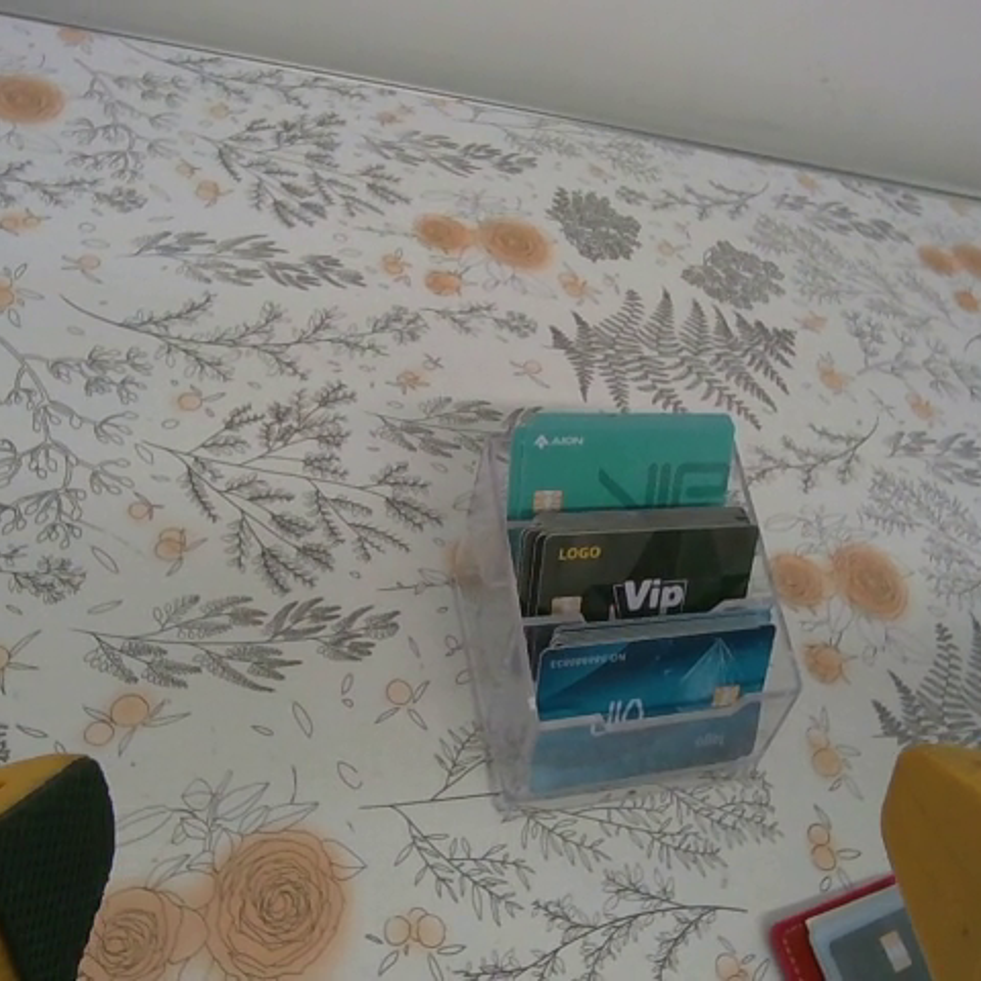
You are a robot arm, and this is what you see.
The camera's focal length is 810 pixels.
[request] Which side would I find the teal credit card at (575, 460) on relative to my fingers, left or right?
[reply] Hmm, right.
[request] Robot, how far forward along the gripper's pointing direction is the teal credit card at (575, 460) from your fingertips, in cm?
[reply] About 19.5 centimetres.
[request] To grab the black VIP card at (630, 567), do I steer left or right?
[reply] My answer: right.
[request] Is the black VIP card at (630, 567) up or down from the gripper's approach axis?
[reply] Move down.
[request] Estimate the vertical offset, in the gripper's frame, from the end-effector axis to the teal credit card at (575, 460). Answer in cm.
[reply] It's 4.2 centimetres down.
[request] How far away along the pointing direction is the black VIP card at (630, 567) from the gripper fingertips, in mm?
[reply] Roughly 174 millimetres.
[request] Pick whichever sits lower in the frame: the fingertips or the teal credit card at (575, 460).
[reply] The fingertips are lower in the frame.
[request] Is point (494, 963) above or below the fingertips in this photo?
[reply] In the photo, point (494, 963) is below the fingertips.
